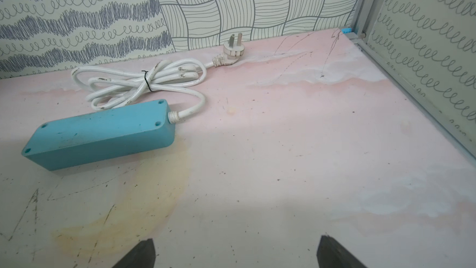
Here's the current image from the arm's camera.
[request] The teal power strip at pixel (x=100, y=135): lateral and vertical shift needed to align the TCP?
[reply] left 14.8 centimetres; up 0.7 centimetres
[request] up or down in the cam view to aim at the plug at pixel (x=233, y=51)
[reply] up
[request] What side-to-side motion aligns the claw with the plug at pixel (x=233, y=51)?
[reply] left 0.4 centimetres
